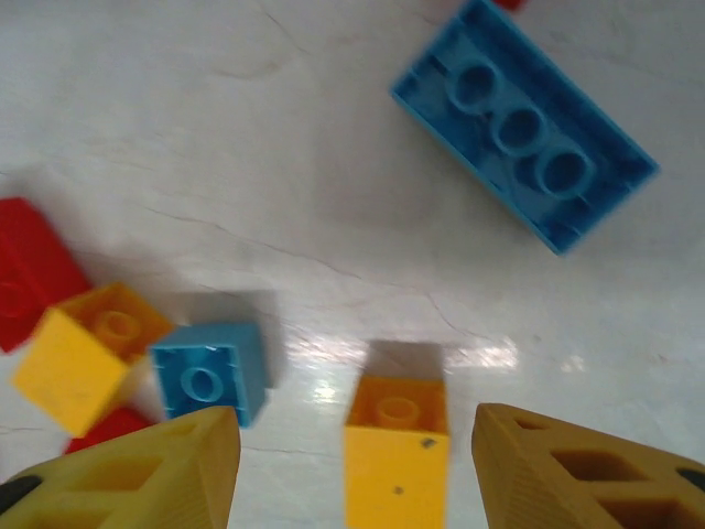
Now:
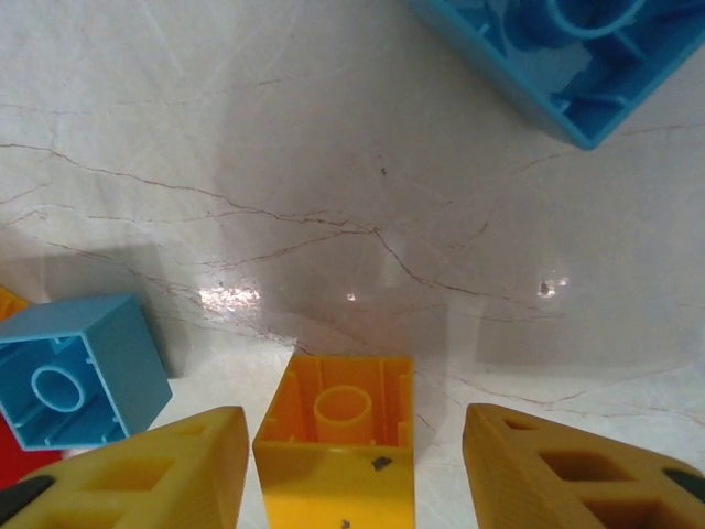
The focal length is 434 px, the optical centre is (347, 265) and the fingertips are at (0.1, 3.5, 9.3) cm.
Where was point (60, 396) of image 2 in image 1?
[202, 389]
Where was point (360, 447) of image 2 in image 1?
[413, 433]
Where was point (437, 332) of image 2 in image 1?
[465, 366]
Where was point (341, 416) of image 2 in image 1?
[397, 415]
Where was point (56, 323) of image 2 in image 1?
[208, 338]
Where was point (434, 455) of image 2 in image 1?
[456, 461]
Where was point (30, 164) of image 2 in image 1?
[200, 232]
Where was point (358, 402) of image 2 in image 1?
[409, 408]
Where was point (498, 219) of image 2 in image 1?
[509, 292]
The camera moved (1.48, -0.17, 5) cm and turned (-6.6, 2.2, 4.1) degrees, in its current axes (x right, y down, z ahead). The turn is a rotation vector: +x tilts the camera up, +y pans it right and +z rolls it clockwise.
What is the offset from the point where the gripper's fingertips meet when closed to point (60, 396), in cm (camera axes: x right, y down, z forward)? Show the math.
In image 1: (202, 389)
Lens distortion: small
Without the rotation = (202, 389) rotated by (6.6, -2.2, -4.1) degrees = (195, 348)
Shift in x = 195 - 60 = 135 px
Pixels from centre = 195 - 347 = -152 px
Depth = (focal length * move right - pixels from centre * move ahead) / shift = (434 * 1.48 - (-152) * 5) / 135 = (642.32 - (-760)) / 135 = 1402.32 / 135 = 10.4 cm
Right of the camera = (x - centre x) * depth / focal length = (60 - 347) * 10.4 / 434 = -6.9 cm
Down from the camera = (y - centre y) * depth / focal length = (396 - 265) * 10.4 / 434 = 3.1 cm
From the fingertips = (right, down, depth) - fingertips = (-6.9, 3.1, 10.4) - (0.1, 3.5, 9.3) = (-7.0, -0.4, 1.1) cm
Is that point where the fingertips would close? no
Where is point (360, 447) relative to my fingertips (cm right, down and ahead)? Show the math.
In image 1: (413, 433)
Lens distortion: small
Without the rotation = (413, 433) rotated by (6.6, -2.2, -4.1) degrees = (404, 373)
Shift in y = 373 - 447 = -74 px
Pixels from centre = 373 - 265 = 108 px
Depth = (focal length * move down - pixels from centre * move ahead) / shift = (434 * (-0.17) - 108 * 5) / (-74) = (-73.78 - 540) / (-74) = -613.78 / (-74) = 8.3 cm
Right of the camera = (x - centre x) * depth / focal length = (360 - 347) * 8.3 / 434 = 0.2 cm
Down from the camera = (y - centre y) * depth / focal length = (447 - 265) * 8.3 / 434 = 3.5 cm
From the fingertips = (right, down, depth) - fingertips = (0.2, 3.5, 8.3) - (0.1, 3.5, 9.3) = (0.1, 0.0, -1.0) cm
Is that point where the fingertips would close? yes
